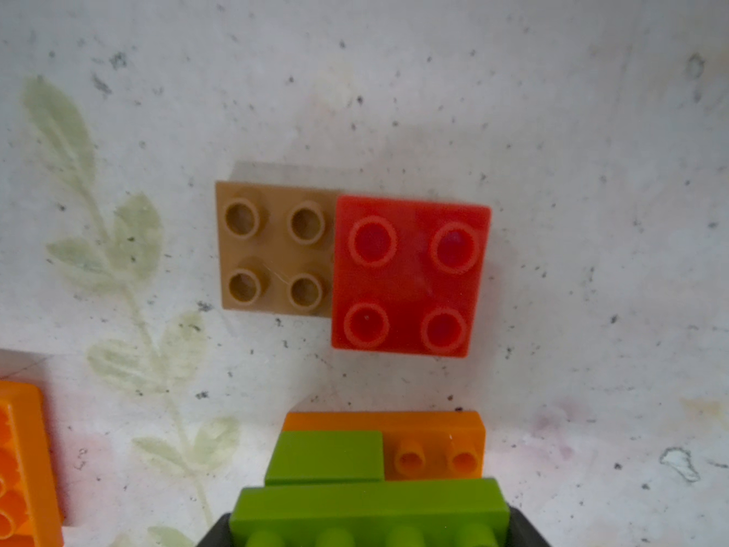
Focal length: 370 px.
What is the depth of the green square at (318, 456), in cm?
10.3
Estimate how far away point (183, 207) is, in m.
0.102
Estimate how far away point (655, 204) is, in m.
0.101
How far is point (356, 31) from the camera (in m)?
0.089
